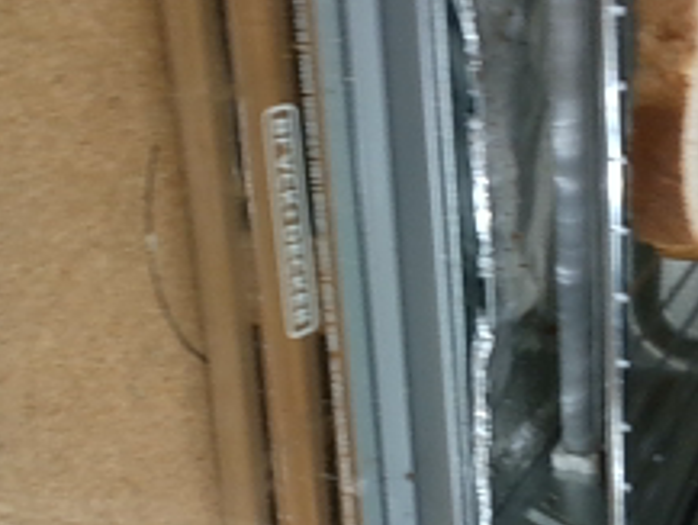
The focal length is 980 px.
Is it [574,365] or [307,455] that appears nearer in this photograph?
[307,455]

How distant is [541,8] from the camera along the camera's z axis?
0.360 meters

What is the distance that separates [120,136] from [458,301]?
109 millimetres

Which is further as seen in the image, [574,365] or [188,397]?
[574,365]

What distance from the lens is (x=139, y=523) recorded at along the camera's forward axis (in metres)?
0.302

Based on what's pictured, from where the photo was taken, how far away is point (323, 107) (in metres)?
0.253

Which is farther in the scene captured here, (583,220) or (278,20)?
(583,220)

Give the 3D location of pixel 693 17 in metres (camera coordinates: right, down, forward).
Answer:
(0.083, -0.059, 0.244)

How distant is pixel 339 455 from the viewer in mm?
286

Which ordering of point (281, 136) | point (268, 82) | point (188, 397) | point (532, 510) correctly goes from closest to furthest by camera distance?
point (281, 136), point (268, 82), point (188, 397), point (532, 510)

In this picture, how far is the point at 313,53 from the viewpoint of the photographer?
24.9cm

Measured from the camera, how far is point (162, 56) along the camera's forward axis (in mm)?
293

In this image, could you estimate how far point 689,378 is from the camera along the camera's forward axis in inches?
18.48

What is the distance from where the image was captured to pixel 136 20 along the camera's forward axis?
0.283m

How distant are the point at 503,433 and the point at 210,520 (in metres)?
0.126

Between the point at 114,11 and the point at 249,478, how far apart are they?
15.6 cm

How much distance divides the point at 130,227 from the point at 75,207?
0.022 m

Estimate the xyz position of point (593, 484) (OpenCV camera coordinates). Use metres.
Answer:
(0.095, 0.086, 0.390)

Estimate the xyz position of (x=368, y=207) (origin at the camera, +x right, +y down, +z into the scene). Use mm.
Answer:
(5, -15, 271)

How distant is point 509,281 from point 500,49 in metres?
0.088

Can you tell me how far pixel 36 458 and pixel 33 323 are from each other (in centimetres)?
3.7

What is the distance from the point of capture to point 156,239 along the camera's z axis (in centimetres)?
29.7

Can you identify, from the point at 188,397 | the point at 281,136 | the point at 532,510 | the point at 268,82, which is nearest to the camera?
the point at 281,136
